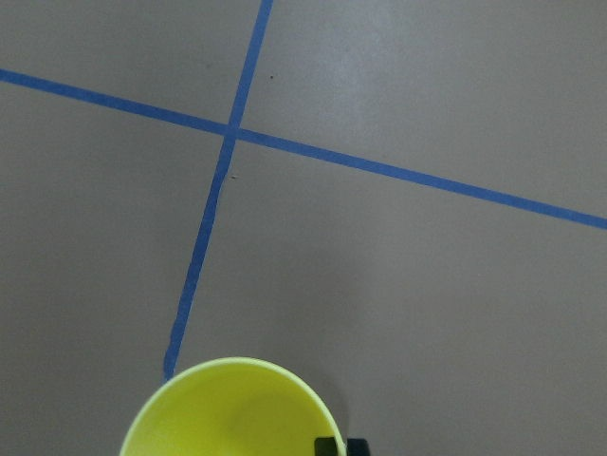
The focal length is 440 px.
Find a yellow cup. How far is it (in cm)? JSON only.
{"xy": [229, 406], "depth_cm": 19.7}
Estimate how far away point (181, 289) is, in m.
0.345
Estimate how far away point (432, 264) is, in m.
0.374
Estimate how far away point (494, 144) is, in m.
0.397
